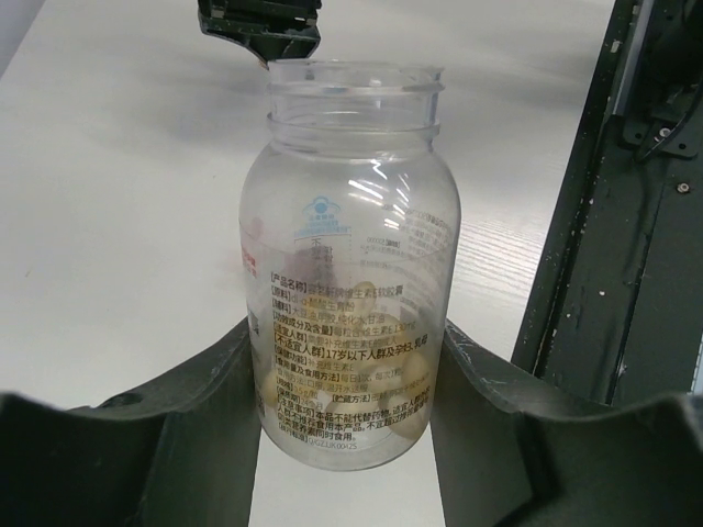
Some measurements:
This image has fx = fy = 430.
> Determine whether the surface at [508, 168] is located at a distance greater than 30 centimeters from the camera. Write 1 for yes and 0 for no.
1
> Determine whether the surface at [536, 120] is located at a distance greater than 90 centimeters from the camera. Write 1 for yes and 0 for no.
0
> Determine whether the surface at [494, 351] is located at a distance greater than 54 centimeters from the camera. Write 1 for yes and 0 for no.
0
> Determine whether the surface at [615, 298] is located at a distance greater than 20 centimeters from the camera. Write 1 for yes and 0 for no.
1
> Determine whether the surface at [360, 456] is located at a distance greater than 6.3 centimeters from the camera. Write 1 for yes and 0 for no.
1
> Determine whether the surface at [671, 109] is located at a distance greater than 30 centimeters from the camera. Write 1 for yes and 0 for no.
1
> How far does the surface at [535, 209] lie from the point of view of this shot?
42.7 centimeters
